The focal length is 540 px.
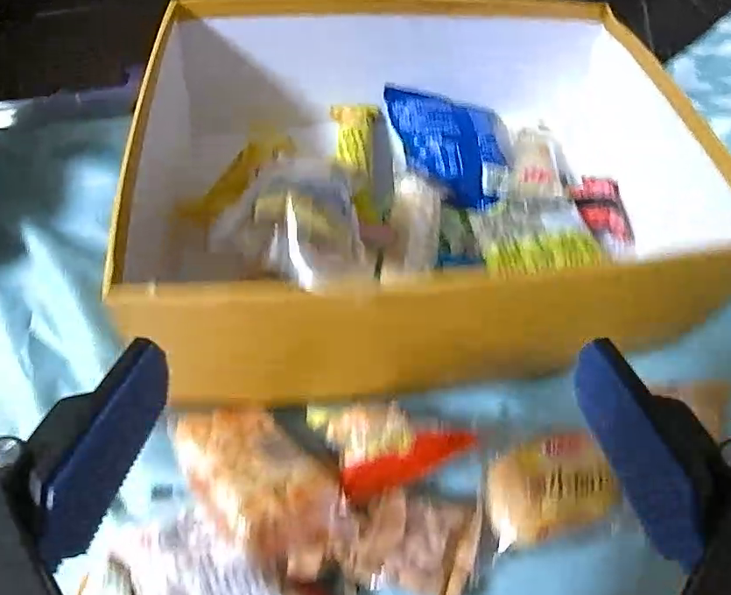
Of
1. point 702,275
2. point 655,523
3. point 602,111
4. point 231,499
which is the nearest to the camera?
point 655,523

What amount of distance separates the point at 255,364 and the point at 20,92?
30.0cm

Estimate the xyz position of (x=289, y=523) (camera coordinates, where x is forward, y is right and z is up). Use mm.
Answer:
(203, -30, -92)

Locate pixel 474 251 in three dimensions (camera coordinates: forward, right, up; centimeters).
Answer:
(33.2, 6.8, 2.8)

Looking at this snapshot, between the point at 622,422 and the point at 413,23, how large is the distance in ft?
1.045

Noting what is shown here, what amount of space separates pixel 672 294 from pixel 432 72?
0.781 ft

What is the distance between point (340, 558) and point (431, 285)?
0.129 meters

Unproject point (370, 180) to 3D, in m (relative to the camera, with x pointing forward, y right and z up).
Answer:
(0.362, 0.004, 0.080)

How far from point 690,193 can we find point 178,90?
0.342m

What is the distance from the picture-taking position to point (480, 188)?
13.61 inches

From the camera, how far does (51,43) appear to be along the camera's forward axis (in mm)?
323

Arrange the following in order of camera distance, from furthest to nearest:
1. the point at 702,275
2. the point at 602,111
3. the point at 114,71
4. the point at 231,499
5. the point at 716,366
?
the point at 602,111 → the point at 114,71 → the point at 716,366 → the point at 702,275 → the point at 231,499

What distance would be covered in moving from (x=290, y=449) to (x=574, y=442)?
137 mm

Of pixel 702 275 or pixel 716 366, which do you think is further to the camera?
pixel 716 366

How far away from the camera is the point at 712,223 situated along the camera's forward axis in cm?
27.7

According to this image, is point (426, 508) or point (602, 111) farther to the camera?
point (602, 111)

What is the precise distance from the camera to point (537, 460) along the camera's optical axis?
0.791 feet

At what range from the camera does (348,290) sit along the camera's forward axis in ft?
0.615

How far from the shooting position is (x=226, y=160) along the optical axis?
37.7 cm

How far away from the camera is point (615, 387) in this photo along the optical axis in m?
0.097

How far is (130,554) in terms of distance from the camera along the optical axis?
0.206m

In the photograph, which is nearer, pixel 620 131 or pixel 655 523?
pixel 655 523

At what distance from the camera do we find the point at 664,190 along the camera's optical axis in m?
0.319
